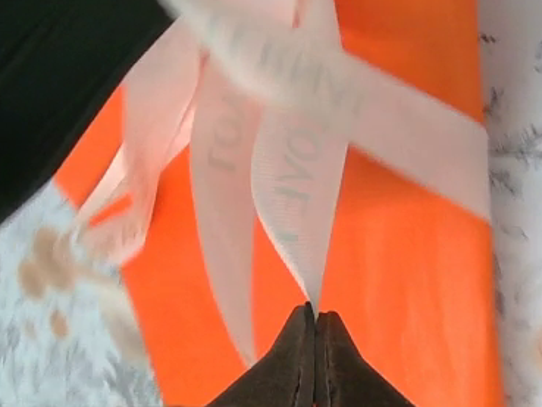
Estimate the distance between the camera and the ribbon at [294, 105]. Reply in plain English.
The distance from the camera to the ribbon at [294, 105] is 16.6 cm.
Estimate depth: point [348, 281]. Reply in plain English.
Point [348, 281] appears at a camera distance of 22.2 cm.
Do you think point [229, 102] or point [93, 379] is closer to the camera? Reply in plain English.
Of point [229, 102] and point [93, 379], the shallower in depth is point [229, 102].
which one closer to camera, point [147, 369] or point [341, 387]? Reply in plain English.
Of the two, point [147, 369] and point [341, 387], the one nearest the camera is point [341, 387].
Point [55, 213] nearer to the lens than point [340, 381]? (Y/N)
N
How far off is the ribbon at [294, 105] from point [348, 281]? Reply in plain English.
In the real scene, point [348, 281] and the ribbon at [294, 105] are separated by 8.4 cm, point to point.
